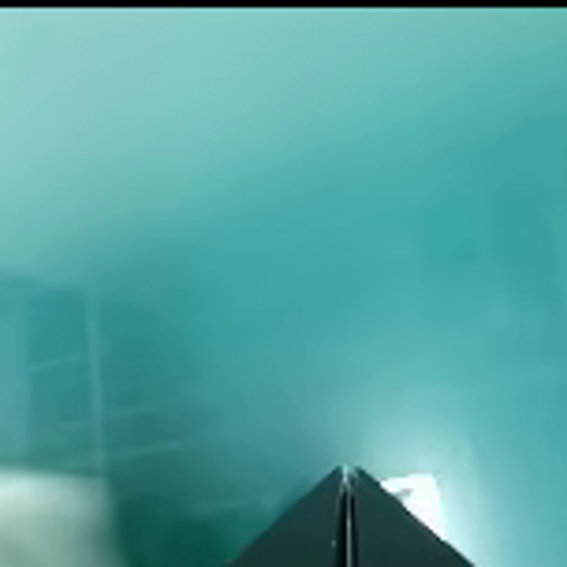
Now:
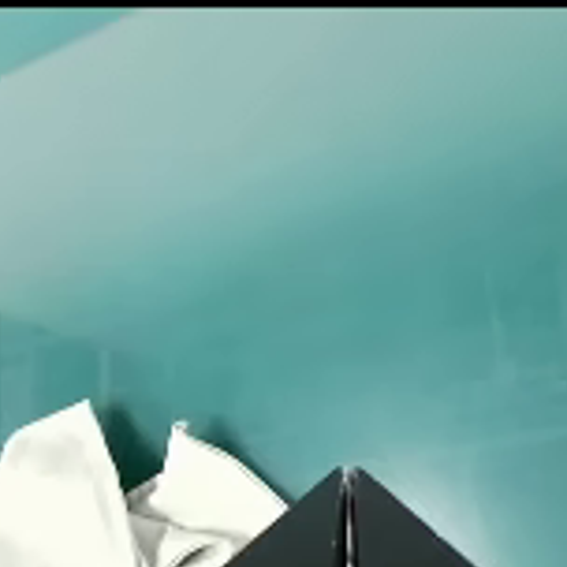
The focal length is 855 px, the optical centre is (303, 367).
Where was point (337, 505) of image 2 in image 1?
on the gripper
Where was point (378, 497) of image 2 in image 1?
on the gripper
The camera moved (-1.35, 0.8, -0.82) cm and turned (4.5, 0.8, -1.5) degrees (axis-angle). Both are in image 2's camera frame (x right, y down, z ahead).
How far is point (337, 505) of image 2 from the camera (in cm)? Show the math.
Same point in image 1: it moves with the camera, so can't triangulate
Depth by eye ≈ 14.7 cm
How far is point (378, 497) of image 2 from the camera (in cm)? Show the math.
Same point in image 1: it moves with the camera, so can't triangulate
Depth by eye ≈ 15.2 cm
